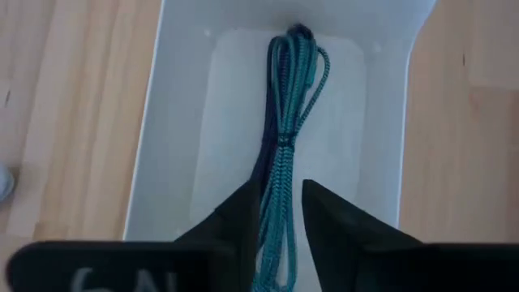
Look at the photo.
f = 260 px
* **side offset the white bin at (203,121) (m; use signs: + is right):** -0.06
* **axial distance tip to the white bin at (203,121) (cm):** 10
